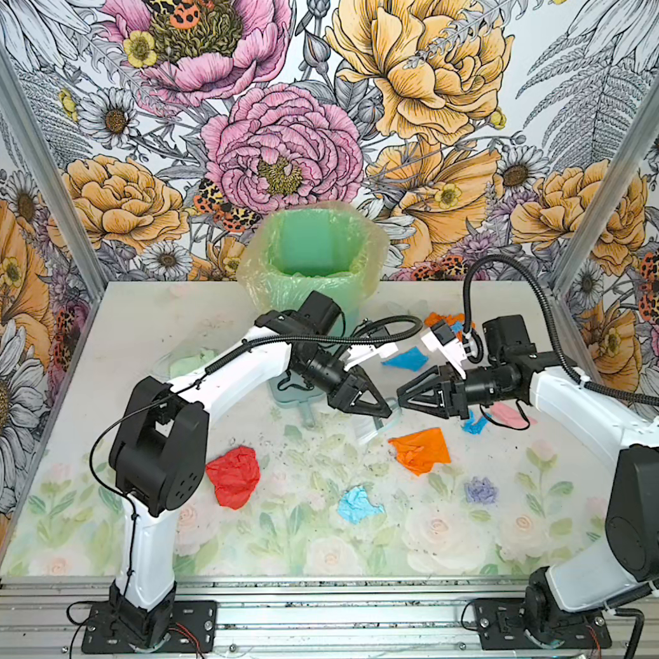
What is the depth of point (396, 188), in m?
1.061
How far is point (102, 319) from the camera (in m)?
1.145
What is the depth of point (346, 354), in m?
0.773
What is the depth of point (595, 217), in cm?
109.8
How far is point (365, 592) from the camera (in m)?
0.813
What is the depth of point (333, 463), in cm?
93.0
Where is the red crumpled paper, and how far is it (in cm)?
(234, 474), 88.7 cm
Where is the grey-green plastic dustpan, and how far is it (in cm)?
(290, 387), 78.1 cm
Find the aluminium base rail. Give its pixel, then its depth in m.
(372, 635), 0.749 m
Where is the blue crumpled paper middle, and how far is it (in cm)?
(412, 358), 108.2 cm
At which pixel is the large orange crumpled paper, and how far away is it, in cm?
(431, 320), 114.3 cm
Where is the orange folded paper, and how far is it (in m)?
(419, 452), 0.913 m
